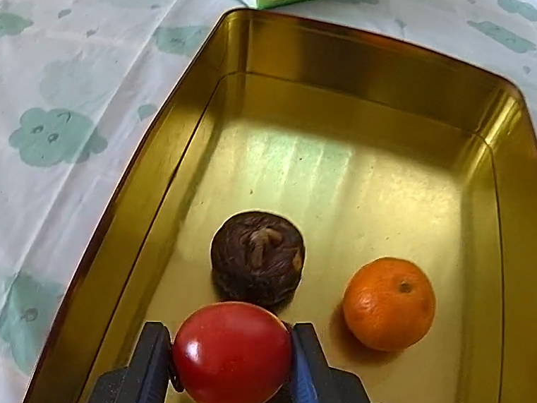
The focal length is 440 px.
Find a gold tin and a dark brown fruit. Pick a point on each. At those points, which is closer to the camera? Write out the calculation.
Gold tin: at (373, 75), depth ≈ 23.5 cm
Dark brown fruit: at (257, 253), depth ≈ 16.8 cm
Depths: 16.8 < 23.5
Answer: dark brown fruit
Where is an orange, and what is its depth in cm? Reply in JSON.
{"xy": [388, 303], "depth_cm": 15.5}
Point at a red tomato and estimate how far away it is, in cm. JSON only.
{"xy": [230, 355], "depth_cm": 10.6}
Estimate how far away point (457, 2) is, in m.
0.346
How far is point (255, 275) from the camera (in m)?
0.166
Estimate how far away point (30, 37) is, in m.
0.295
